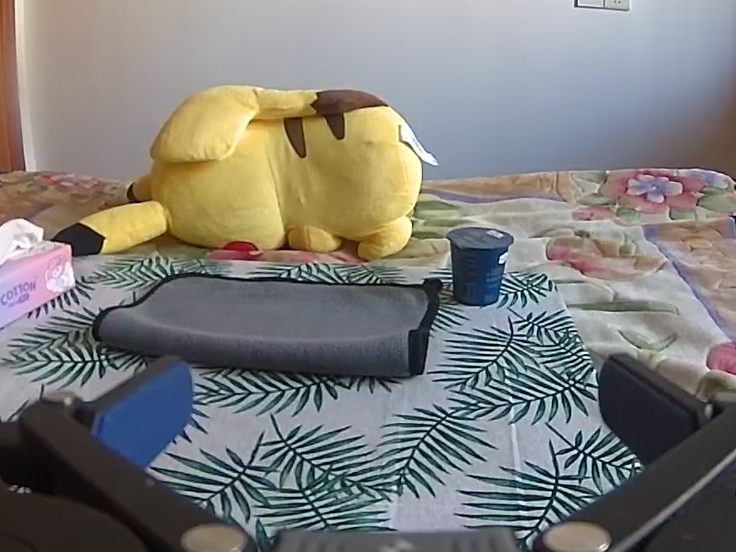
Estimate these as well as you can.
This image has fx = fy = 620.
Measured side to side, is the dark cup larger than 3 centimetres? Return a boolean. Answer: True
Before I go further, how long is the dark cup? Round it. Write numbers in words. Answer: Eight centimetres.
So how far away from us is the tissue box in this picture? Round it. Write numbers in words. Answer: Fifty-one centimetres.
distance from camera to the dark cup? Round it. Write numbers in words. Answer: Sixty-one centimetres.
